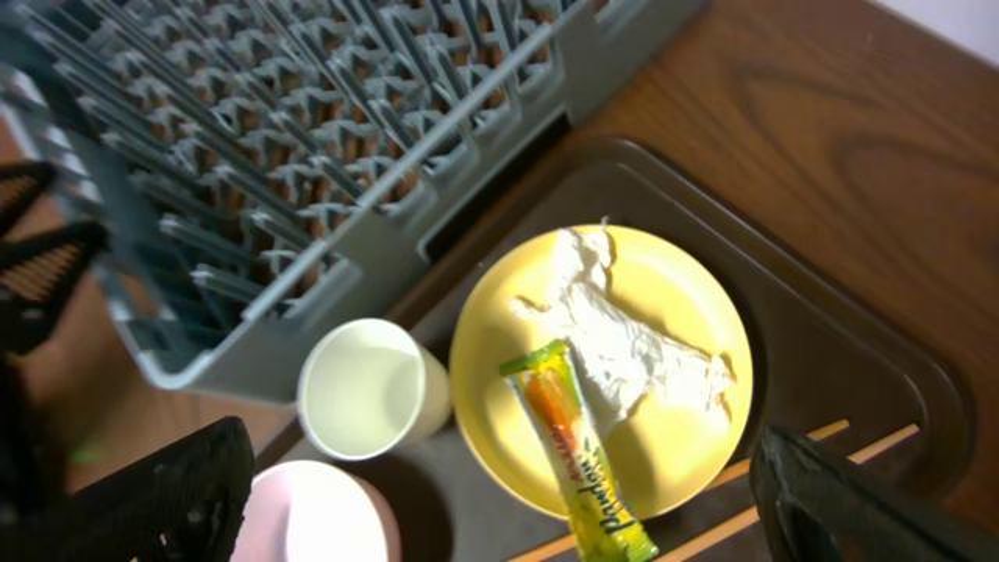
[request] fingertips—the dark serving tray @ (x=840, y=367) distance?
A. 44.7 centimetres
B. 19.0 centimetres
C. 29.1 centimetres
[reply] C
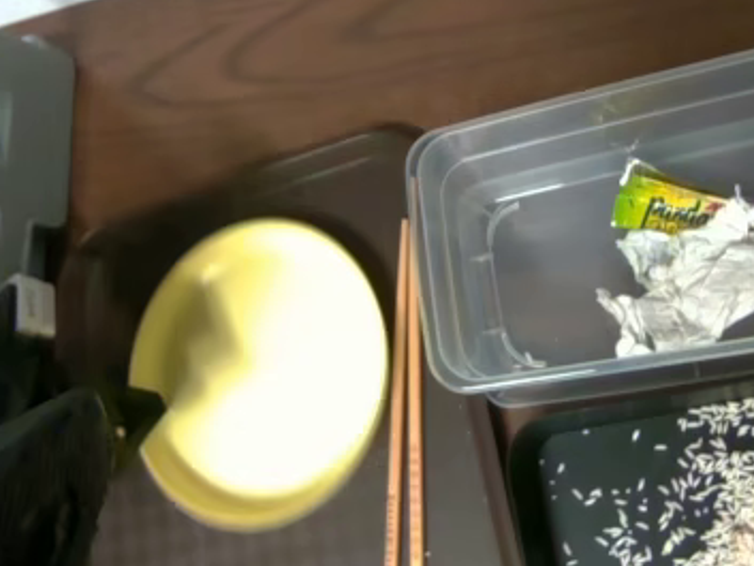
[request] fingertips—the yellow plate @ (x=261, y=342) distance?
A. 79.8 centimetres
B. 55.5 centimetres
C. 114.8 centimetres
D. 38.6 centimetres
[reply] D
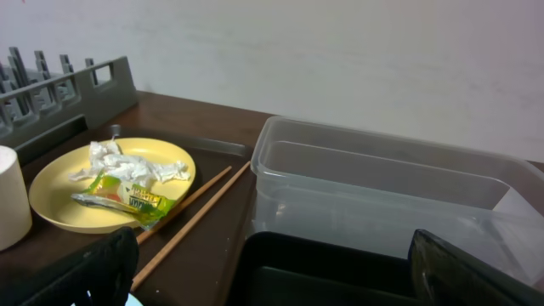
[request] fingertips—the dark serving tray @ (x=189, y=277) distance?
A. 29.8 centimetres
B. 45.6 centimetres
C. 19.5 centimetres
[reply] C
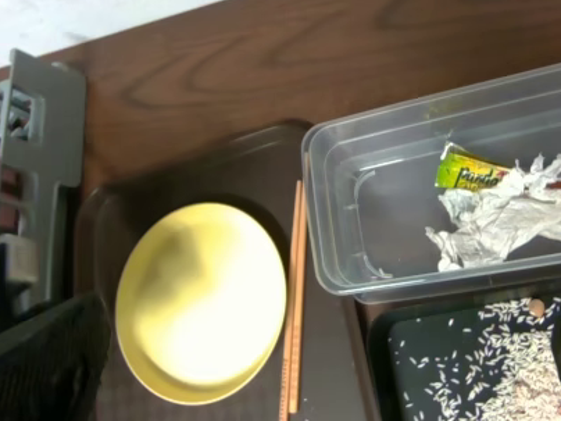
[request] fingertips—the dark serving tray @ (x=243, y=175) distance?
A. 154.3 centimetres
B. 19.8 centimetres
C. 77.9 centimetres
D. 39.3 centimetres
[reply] D
